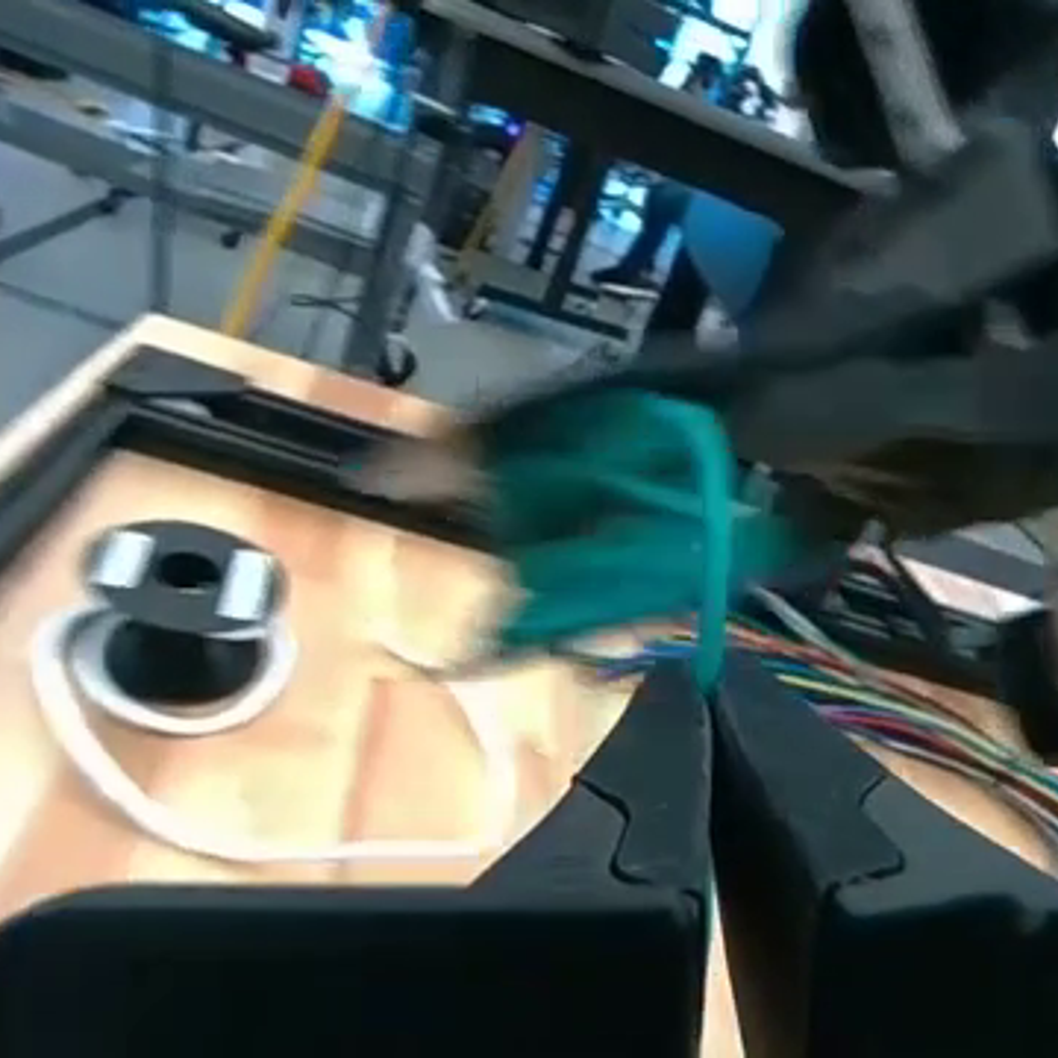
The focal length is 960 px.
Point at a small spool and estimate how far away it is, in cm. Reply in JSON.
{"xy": [189, 586], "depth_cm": 34.5}
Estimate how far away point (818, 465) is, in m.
0.19
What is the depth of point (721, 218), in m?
1.08
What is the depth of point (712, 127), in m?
0.79
